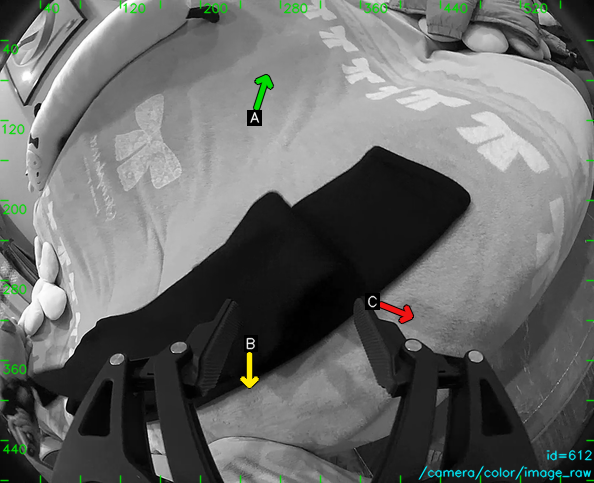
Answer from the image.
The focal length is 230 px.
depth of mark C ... 0.140 m.
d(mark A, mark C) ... 0.581 m.
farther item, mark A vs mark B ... Mark A.
